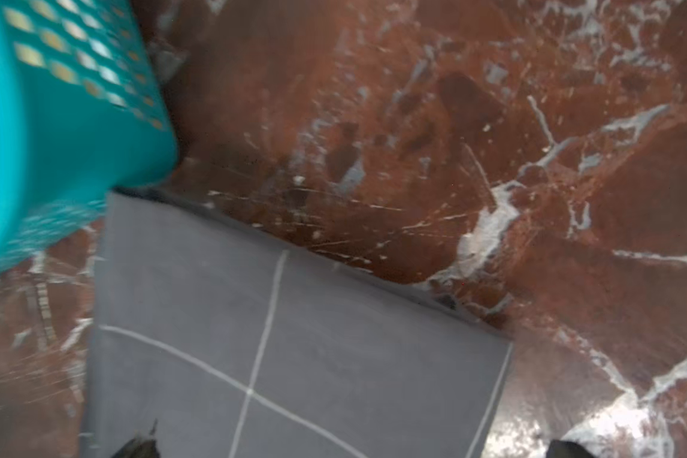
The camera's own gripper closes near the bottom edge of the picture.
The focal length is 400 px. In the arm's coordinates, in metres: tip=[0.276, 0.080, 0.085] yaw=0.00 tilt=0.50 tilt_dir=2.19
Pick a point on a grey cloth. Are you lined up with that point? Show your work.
Grey cloth: pixel (313, 389)
Where the gripper would land: (406, 353)
Gap right in the picture ≈ -0.039 m
Gap up in the picture ≈ -0.019 m
Picture right, in the arm's axes = (cos(yaw), sin(yaw)) = (cos(0.00), sin(0.00)) = (1.000, 0.000)
Picture up, in the arm's axes = (-sin(yaw), cos(yaw)) = (0.000, 1.000)
Move = gap right · picture right + gap up · picture up = -0.039 · (1.000, 0.000) + (-0.019) · (0.000, 1.000) = (-0.039, -0.019) m
Target = tip + move = (0.276, 0.080) + (-0.039, -0.019) = (0.237, 0.061) m
Distance to move = √((-0.039)² + (-0.019)²) = 0.043 m
Lined up (within 0.02 m)? 0.043 ≥ 0.02, so no
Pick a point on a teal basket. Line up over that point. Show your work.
Teal basket: pixel (78, 119)
Where the gripper would land: (406, 353)
Gap right in the picture ≈ -0.101 m
Gap up in the picture ≈ 0.080 m
Picture right, in the arm's axes = (cos(yaw), sin(yaw)) = (cos(0.00), sin(0.00)) = (1.000, 0.000)
Picture up, in the arm's axes = (-sin(yaw), cos(yaw)) = (0.000, 1.000)
Move = gap right · picture right + gap up · picture up = -0.101 · (1.000, 0.000) + 0.080 · (0.000, 1.000) = (-0.101, 0.080) m
Target = tip + move = (0.276, 0.080) + (-0.101, 0.080) = (0.175, 0.160) m
Distance to move = √((-0.101)² + 0.080²) = 0.129 m
Lined up before moving (within 0.02 m)? 0.129 ≥ 0.02, so no
